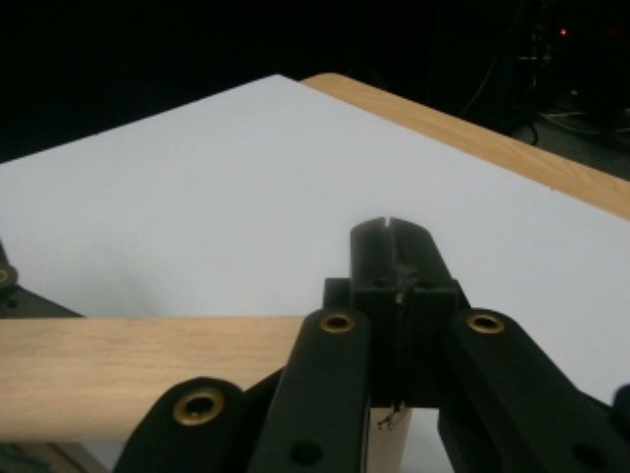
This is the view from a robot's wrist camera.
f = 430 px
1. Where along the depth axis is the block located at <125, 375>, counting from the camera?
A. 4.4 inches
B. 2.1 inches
A. 4.4 inches
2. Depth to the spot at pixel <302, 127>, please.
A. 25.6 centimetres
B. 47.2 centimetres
B. 47.2 centimetres
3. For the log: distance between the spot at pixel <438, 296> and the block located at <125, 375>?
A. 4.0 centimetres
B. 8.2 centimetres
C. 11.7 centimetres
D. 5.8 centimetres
B. 8.2 centimetres
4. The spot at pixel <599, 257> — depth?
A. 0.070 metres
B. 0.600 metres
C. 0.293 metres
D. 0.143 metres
C. 0.293 metres
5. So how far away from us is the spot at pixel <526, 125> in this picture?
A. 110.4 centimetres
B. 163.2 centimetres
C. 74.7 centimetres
B. 163.2 centimetres
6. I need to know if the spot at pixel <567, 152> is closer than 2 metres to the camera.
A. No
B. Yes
B. Yes
